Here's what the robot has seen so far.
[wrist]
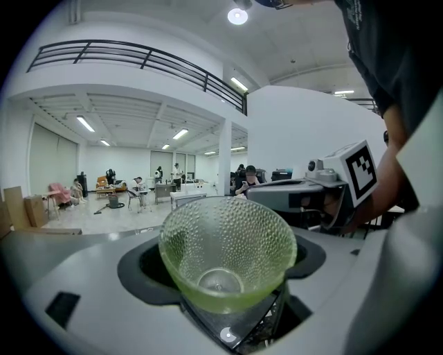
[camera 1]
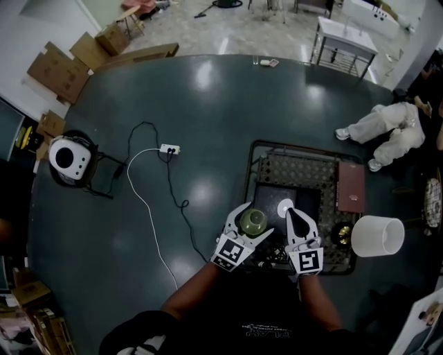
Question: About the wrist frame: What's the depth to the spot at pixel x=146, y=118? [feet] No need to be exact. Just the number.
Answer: 8

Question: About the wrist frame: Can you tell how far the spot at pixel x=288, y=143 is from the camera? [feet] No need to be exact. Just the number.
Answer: 8

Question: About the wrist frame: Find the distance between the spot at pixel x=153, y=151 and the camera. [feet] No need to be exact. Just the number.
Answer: 17

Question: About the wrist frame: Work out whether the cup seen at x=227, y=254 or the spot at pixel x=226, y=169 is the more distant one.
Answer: spot at pixel x=226, y=169

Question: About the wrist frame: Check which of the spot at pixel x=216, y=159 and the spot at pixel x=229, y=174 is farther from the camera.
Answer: spot at pixel x=216, y=159

